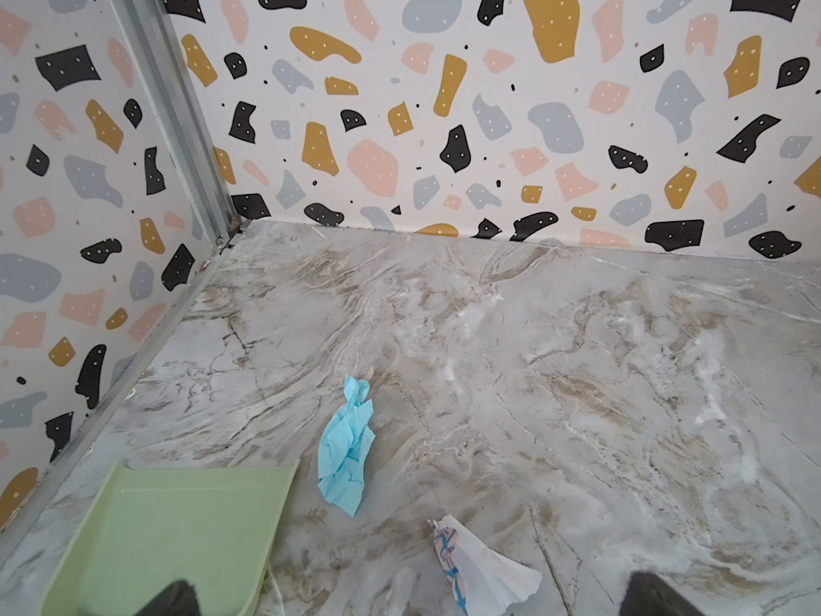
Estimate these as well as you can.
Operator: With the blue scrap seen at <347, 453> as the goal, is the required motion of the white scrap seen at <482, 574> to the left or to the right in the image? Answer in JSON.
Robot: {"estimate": "left"}
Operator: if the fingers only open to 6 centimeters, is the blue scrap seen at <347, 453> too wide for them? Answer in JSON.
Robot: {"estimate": false}
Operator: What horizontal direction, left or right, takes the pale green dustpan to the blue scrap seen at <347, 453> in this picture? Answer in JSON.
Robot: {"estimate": "right"}
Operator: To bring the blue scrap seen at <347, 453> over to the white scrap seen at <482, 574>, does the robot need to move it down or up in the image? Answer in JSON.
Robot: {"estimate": "down"}
